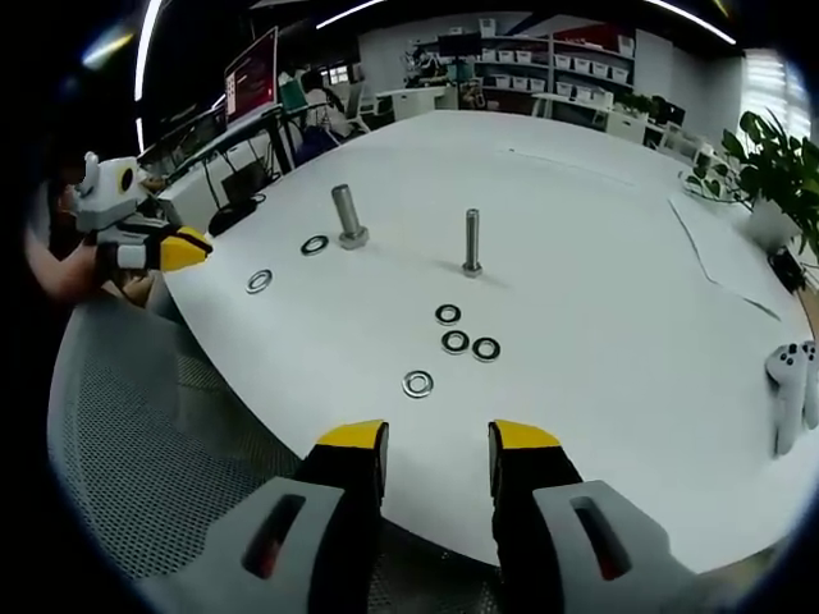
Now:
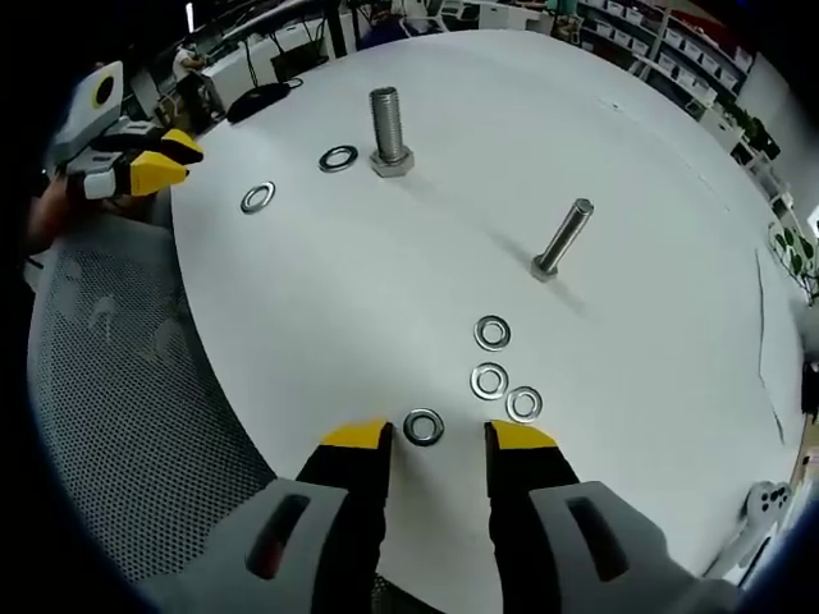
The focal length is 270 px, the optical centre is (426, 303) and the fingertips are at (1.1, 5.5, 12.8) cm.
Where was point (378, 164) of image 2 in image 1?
[344, 241]
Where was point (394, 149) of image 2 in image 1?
[354, 227]
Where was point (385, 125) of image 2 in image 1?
[345, 212]
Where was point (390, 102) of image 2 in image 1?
[346, 195]
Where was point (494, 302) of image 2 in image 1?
[442, 297]
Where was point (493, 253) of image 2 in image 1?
[434, 272]
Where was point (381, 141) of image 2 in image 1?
[345, 222]
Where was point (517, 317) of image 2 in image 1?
[462, 302]
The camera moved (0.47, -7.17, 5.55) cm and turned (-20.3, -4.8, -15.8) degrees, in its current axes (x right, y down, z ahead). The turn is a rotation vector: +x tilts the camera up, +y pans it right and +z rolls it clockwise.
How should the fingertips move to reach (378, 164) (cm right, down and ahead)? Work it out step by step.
Same point in image 1: (344, 241)
Lens distortion: too large to triangulate
Depth ~ 17.9 cm
Right of the camera ~ -3.6 cm
Down from the camera ~ -10.3 cm
Offset = (right, down, depth) - fingertips = (-3.6, -10.3, 17.9) - (1.1, 5.5, 12.8) = (-4.7, -15.8, 5.1) cm
Is that point where the fingertips would close? no
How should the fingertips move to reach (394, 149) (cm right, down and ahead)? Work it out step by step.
Same point in image 1: (354, 227)
Lens distortion: too large to triangulate
Depth ~ 17.1 cm
Right of the camera ~ -2.3 cm
Down from the camera ~ -11.2 cm
Offset = (right, down, depth) - fingertips = (-2.3, -11.2, 17.1) - (1.1, 5.5, 12.8) = (-3.4, -16.7, 4.3) cm
Is that point where the fingertips would close? no
